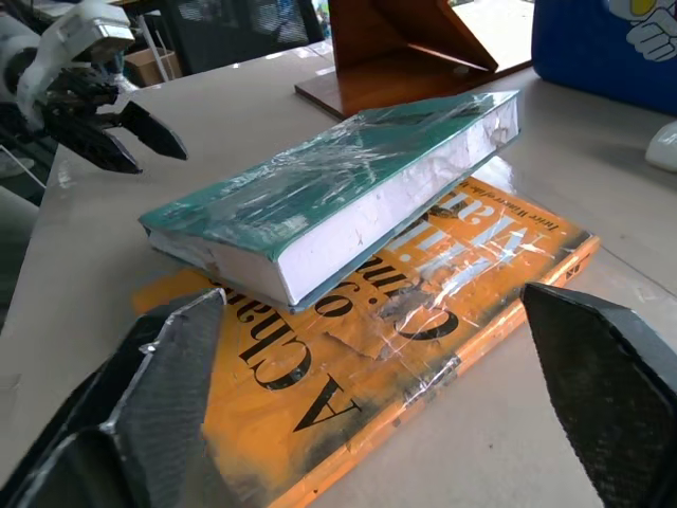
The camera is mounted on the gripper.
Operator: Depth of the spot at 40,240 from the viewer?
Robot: ~341 mm
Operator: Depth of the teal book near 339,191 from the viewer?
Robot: ~201 mm
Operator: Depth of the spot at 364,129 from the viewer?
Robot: ~299 mm
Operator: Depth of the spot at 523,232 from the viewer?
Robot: ~231 mm
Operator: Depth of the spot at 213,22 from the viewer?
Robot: ~931 mm
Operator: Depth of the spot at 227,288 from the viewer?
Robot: ~230 mm
